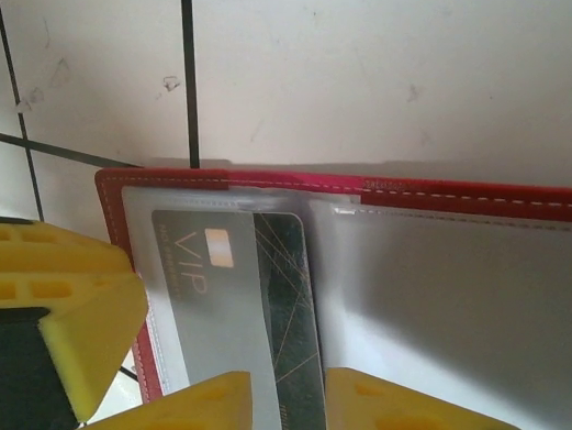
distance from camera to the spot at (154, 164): 14 cm.
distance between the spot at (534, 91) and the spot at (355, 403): 6 cm.
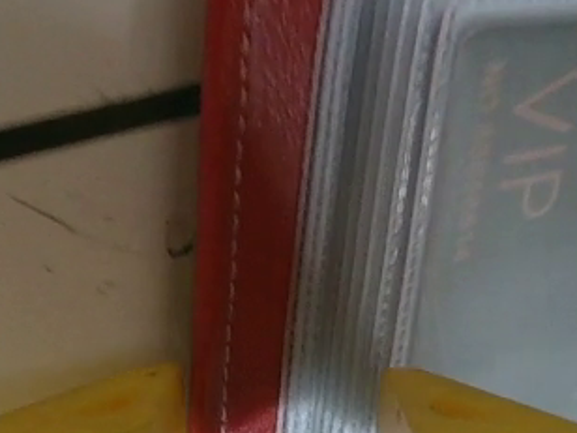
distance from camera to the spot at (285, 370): 10 cm.
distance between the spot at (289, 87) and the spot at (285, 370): 4 cm.
